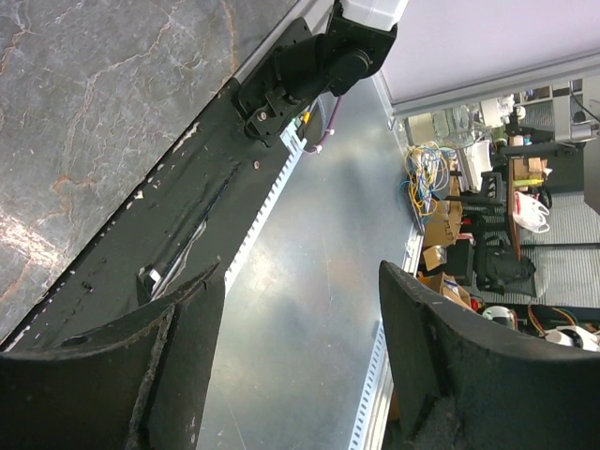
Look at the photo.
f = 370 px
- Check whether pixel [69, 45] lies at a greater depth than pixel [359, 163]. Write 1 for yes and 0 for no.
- 0
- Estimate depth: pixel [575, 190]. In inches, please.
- 158.6 in
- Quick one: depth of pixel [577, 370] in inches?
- 1.7 in
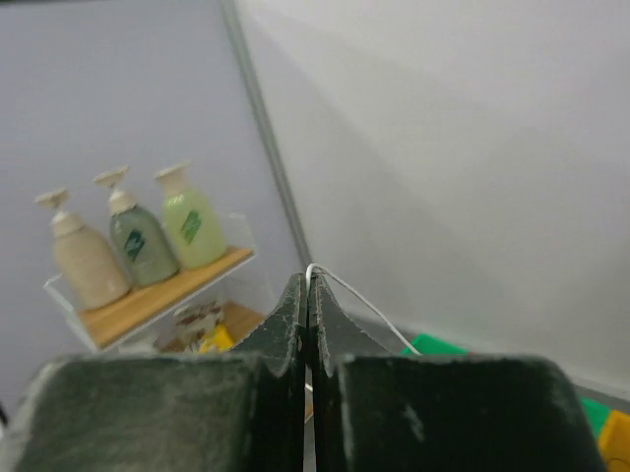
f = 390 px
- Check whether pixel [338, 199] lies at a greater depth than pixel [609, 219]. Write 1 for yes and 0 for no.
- 1
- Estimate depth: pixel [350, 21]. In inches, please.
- 29.6 in
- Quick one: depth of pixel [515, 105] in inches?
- 24.6 in
